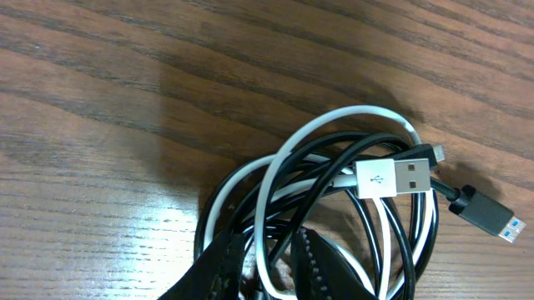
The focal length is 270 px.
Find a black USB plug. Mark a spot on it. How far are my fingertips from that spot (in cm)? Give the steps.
Where the fingertips would meet: at (266, 246), depth ≈ 9.5 cm
Black USB plug: at (479, 209), depth ≈ 12.5 cm
Ahead = object depth - fingertip depth = 12.5 - 9.5 = 3.0 cm
Right of the fingertips ≈ 9.9 cm
Down from the fingertips ≈ -0.6 cm
Straight-line distance = √(ahead² + right² + down²) = √(3.0² + 9.9² + (-0.6)²) = 10.4 cm
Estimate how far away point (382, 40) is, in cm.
11.4
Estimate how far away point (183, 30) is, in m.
0.099
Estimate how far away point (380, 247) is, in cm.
13.4
